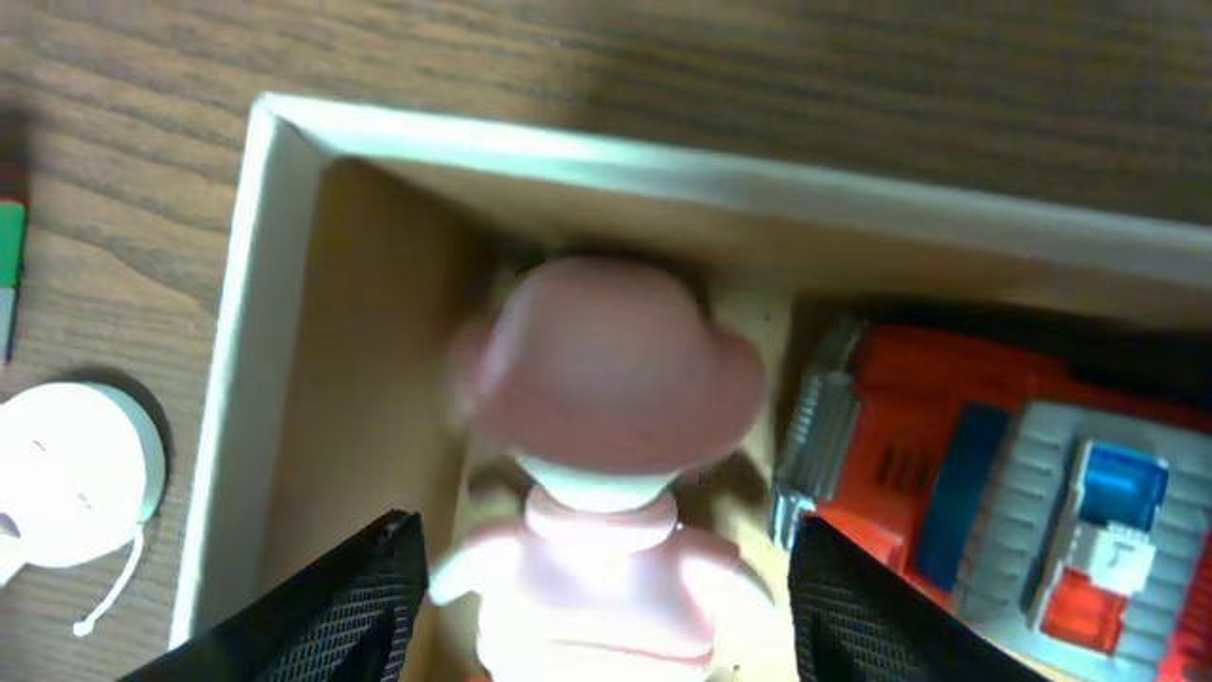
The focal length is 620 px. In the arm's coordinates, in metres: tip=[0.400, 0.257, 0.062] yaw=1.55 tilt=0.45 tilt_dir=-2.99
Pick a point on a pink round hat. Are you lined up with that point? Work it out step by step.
Pink round hat: at (606, 379)
Going straight down, the gripper lands at: (611, 515)
Error right in the picture ≈ 0.000 m
Error up in the picture ≈ 0.027 m
Picture right, in the arm's axes = (cos(yaw), sin(yaw)) = (cos(1.55), sin(1.55)) = (0.021, 1.000)
Picture up, in the arm's axes = (-sin(yaw), cos(yaw)) = (-1.000, 0.021)
Move = error right × picture right + error up × picture up = 0.000 × (0.021, 1.000) + 0.027 × (-1.000, 0.021) = (-0.027, 0.001) m
New position = tip + move = (0.400, 0.257) + (-0.027, 0.001) = (0.373, 0.258) m
Distance to move = √((-0.027)² + 0.001²) = 0.027 m
Lined up (within 0.02 m)? 0.027 ≥ 0.02, so no
